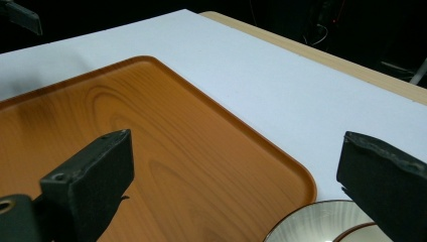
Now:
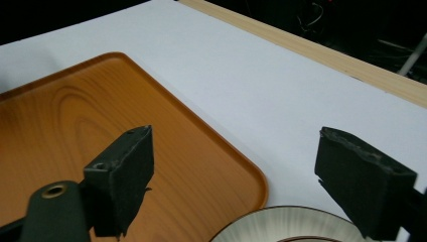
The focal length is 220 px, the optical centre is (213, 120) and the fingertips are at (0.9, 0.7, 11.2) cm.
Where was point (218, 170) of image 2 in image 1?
[260, 168]
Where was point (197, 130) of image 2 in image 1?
[235, 129]
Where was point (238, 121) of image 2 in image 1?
[273, 122]
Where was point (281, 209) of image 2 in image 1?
[336, 202]
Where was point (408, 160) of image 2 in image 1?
out of view
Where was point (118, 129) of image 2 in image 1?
[154, 127]
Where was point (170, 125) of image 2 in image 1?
[206, 124]
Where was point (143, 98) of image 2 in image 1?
[176, 98]
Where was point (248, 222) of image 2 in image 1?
[303, 215]
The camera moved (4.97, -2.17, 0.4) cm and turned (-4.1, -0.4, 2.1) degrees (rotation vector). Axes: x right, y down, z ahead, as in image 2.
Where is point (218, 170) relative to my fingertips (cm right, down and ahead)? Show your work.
Same point in image 1: (260, 168)
Lens distortion: small
With the camera's turn undone = (260, 168) rotated by (4.1, 0.4, -2.1) degrees = (262, 150)
Shift in x = 262 - 218 = 44 px
Pixels from centre = 262 - 213 = 49 px
Depth = (focal length · move right - pixels from centre · move ahead) / shift = (220 · 4.97 - 49 · 0.4) / 44 = (1093.4 - 19.6) / 44 = 1073.8 / 44 = 24.4 cm
Right of the camera = (x - centre x) · depth / focal length = (218 - 213) · 24.4 / 220 = 0.6 cm
Down from the camera = (y - centre y) · depth / focal length = (170 - 120) · 24.4 / 220 = 5.5 cm
From the fingertips = (right, down, depth) - fingertips = (0.6, 5.5, 24.4) - (0.9, 0.7, 11.2) = (-0.3, 4.8, 13.2) cm
Between the fingers? no
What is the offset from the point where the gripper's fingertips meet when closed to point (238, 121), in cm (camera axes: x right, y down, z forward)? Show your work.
Same point in image 1: (273, 122)
Lens distortion: small
With the camera's turn undone = (273, 122) rotated by (4.1, 0.4, -2.1) degrees = (275, 104)
Shift in x = 275 - 238 = 37 px
Pixels from centre = 275 - 213 = 62 px
Depth = (focal length · move right - pixels from centre · move ahead) / shift = (220 · 4.97 - 62 · 0.4) / 37 = (1093.4 - 24.8) / 37 = 1068.6 / 37 = 28.9 cm
Right of the camera = (x - centre x) · depth / focal length = (238 - 213) · 28.9 / 220 = 3.3 cm
Down from the camera = (y - centre y) · depth / focal length = (121 - 120) · 28.9 / 220 = 0.1 cm
From the fingertips = (right, down, depth) - fingertips = (3.3, 0.1, 28.9) - (0.9, 0.7, 11.2) = (2.4, -0.6, 17.7) cm
Between the fingers? no
